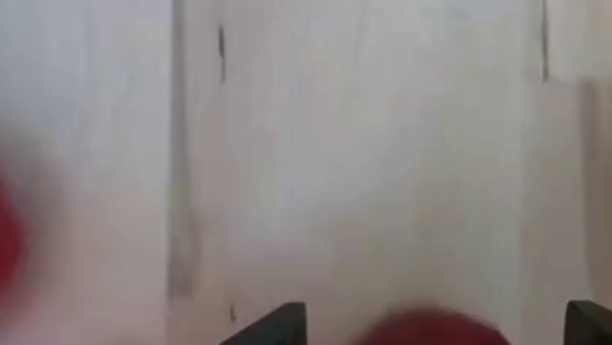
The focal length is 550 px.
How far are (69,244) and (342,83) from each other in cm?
8.1

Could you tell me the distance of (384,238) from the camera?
0.13 metres

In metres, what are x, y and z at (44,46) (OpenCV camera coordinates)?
(-0.065, -0.031, 0.153)

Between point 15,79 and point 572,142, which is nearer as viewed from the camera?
point 572,142

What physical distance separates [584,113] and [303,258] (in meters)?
0.08

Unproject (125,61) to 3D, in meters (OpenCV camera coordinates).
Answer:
(-0.044, -0.027, 0.149)

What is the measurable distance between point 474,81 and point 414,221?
37mm

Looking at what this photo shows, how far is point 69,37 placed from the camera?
0.15 metres

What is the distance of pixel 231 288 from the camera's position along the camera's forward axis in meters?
0.14

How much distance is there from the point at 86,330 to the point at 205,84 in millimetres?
70

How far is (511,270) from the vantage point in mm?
125

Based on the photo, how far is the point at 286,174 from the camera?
0.14 m

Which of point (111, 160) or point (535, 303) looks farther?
point (111, 160)

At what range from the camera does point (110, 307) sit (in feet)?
0.48

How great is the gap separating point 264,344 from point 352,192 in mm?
60

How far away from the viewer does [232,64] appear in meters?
0.14

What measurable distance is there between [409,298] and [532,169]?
0.04 meters

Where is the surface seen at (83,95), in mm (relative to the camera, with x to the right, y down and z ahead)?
(-55, -19, 150)

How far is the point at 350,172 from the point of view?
13.5 centimetres

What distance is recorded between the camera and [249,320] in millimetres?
138

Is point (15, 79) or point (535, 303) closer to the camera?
point (535, 303)
